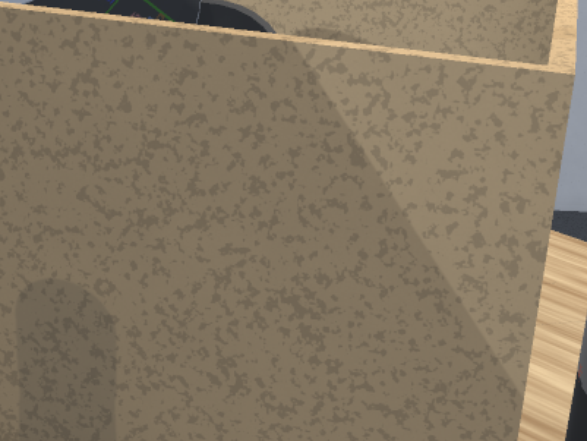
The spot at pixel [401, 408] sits 0.310 metres from the camera.
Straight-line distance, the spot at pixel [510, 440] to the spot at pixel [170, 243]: 0.115 metres.
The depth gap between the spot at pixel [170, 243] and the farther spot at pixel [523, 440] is 0.103 metres.
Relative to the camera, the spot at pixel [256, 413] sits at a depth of 0.323 metres.
